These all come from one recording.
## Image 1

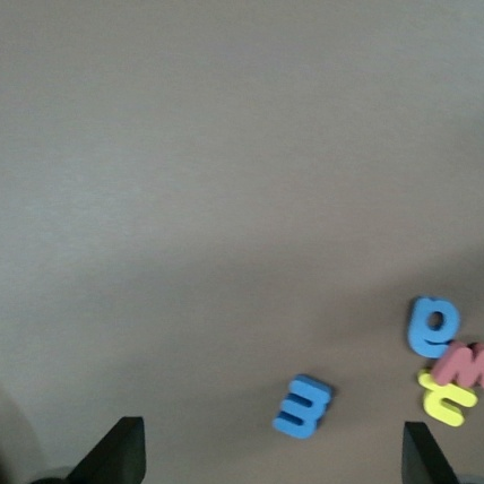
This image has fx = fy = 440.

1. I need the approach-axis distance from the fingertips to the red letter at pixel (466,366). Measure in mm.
approx. 69 mm
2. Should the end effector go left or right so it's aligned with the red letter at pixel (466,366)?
right
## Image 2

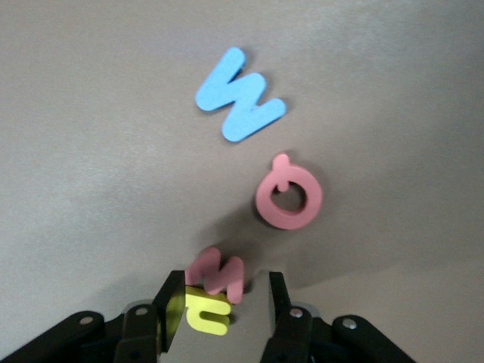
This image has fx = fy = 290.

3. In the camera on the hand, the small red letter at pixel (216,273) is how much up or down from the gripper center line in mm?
up by 14 mm
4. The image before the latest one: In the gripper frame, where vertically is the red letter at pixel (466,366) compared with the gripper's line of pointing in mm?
up by 8 mm
